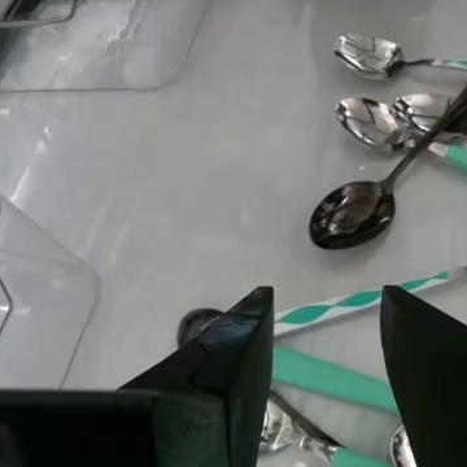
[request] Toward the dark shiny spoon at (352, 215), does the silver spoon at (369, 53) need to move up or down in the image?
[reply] down
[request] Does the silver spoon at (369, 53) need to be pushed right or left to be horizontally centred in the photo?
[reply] left
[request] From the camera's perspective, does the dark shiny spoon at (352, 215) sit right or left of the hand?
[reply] right
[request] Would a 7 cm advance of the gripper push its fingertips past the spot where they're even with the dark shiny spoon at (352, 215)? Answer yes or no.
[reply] No
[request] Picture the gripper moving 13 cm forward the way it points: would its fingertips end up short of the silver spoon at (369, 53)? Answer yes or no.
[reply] Yes
